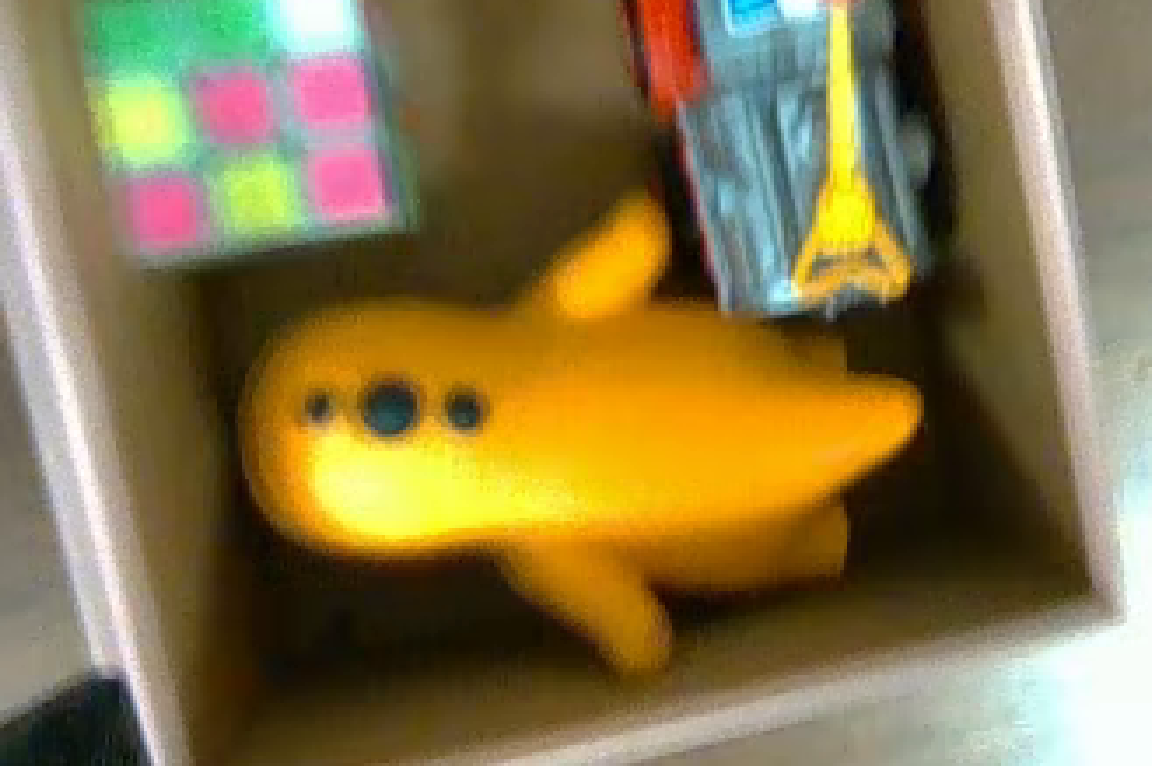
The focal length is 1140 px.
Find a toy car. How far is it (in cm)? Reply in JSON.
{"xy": [758, 8], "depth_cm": 23.8}
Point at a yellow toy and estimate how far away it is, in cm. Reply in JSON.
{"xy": [611, 435], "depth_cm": 24.5}
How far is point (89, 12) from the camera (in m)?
0.235
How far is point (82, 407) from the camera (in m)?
0.202
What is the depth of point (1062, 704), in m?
0.330
